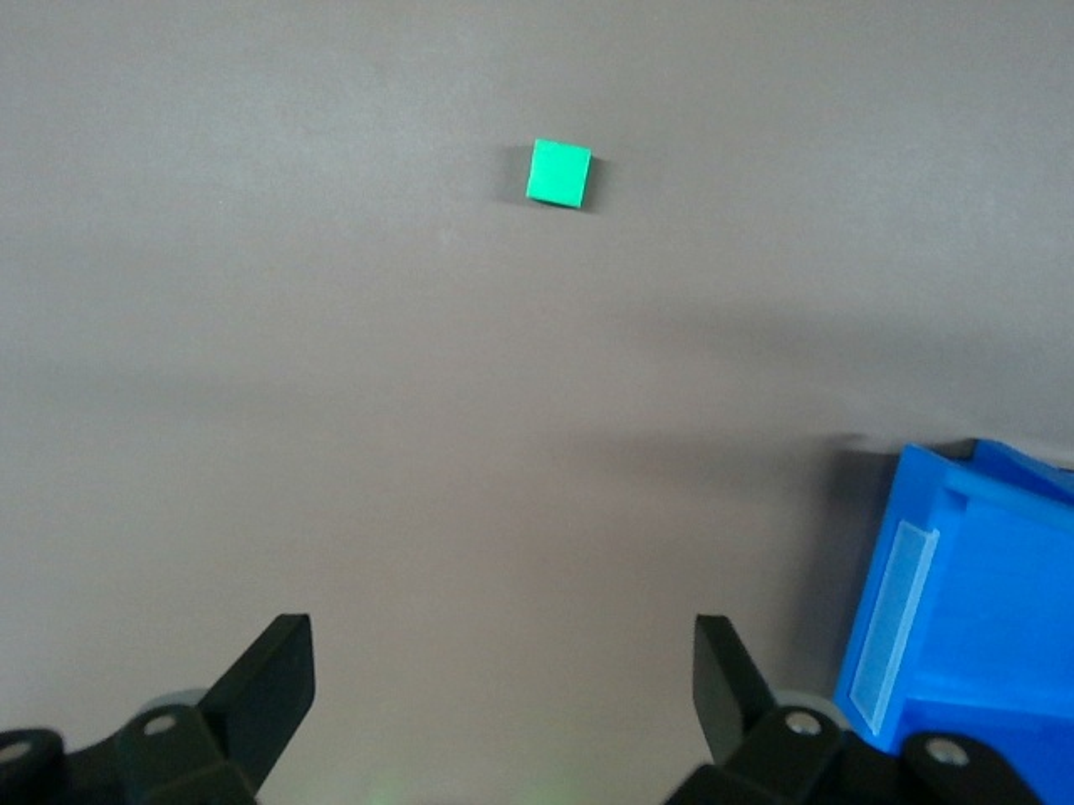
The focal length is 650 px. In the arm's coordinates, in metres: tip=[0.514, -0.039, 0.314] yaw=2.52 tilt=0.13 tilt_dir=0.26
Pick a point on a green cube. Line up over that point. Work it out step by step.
Green cube: pixel (557, 168)
Spot straight below the gripper: (563, 414)
Error right in the picture ≈ 0.002 m
Error up in the picture ≈ 0.161 m
Picture right, in the arm's axes = (cos(yaw), sin(yaw)) = (cos(2.52), sin(2.52)) = (-0.813, 0.582)
Picture up, in the arm's axes = (-sin(yaw), cos(yaw)) = (-0.582, -0.813)
Move = error right * picture right + error up * picture up = 0.002 * (-0.813, 0.582) + 0.161 * (-0.582, -0.813) = (-0.095, -0.130) m
New position = tip + move = (0.514, -0.039) + (-0.095, -0.130) = (0.419, -0.169) m
Distance to move = sqrt((-0.095)^2 + (-0.130)^2) = 0.161 m
Lined up before moving (within 0.02 m)? 0.161 >= 0.02, so no
